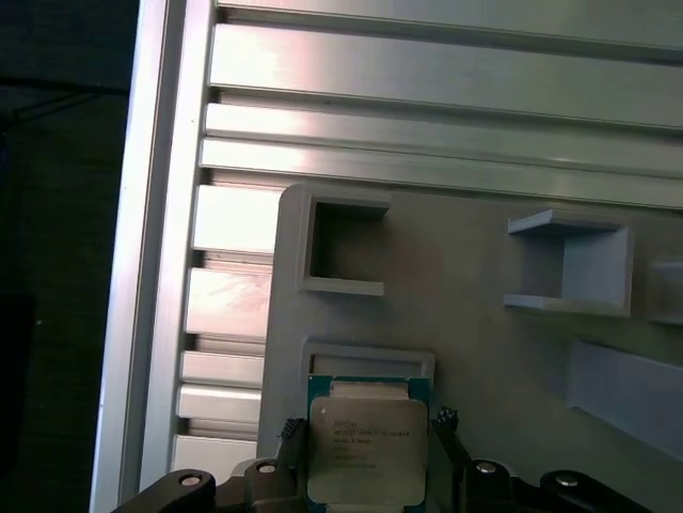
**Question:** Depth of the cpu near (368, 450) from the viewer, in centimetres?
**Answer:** Approx. 15.0 cm

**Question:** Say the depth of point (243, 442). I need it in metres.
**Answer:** Approx. 0.198 m

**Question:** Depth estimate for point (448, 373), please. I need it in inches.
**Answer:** Approx. 7.7 in

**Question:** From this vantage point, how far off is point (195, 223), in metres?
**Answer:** Approx. 0.202 m

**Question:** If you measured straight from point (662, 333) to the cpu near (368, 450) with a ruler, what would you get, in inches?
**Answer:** Approx. 6.0 in

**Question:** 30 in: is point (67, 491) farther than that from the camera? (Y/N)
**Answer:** Y

